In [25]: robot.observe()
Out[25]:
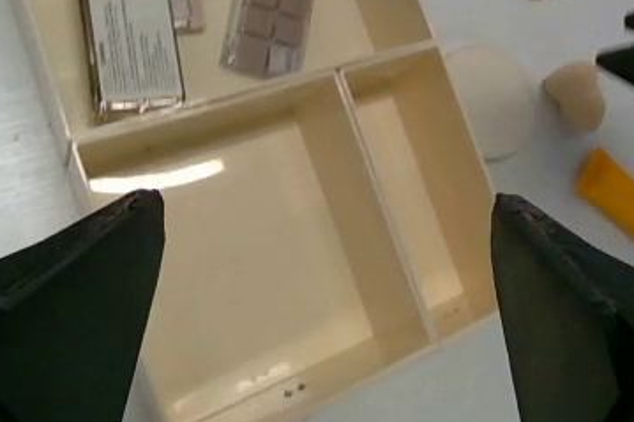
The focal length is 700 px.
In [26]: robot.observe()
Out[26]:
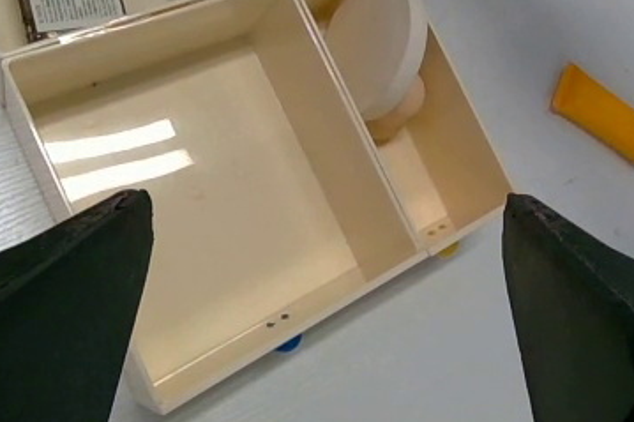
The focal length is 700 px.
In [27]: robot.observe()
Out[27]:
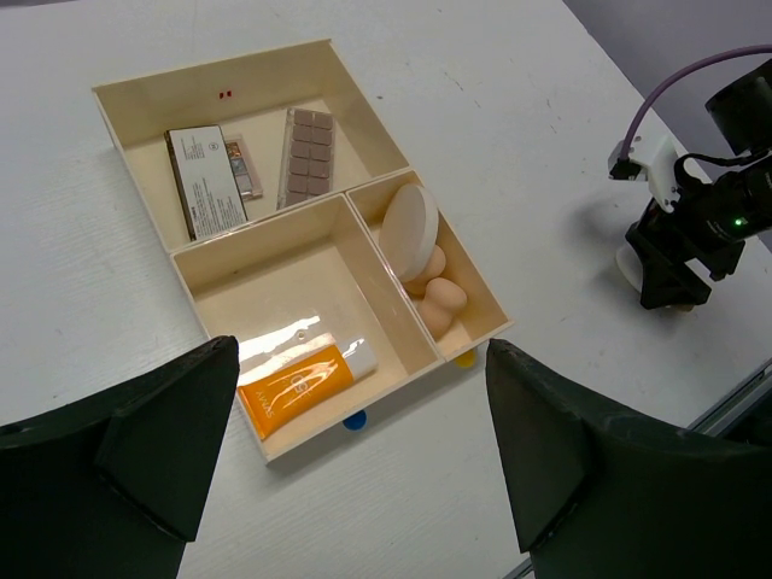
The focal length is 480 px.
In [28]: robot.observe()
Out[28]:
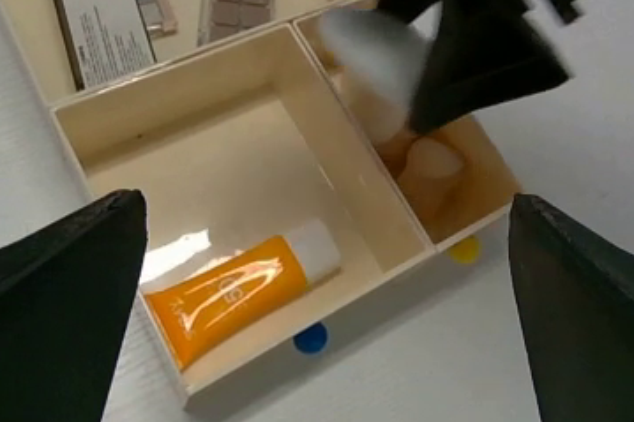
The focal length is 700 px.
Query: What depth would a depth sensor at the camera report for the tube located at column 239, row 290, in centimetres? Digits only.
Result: 40.2
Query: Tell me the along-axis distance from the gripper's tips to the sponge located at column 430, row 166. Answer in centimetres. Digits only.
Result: 18.0
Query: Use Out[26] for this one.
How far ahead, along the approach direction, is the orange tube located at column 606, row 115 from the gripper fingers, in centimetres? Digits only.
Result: 26.0
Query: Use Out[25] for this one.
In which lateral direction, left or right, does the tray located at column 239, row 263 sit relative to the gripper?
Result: left
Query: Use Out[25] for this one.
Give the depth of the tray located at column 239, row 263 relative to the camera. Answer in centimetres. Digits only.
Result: 41.8
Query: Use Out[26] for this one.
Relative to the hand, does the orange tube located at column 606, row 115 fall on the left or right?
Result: right
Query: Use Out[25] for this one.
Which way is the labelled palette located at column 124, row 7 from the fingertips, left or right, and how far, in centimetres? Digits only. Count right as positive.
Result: -12.6
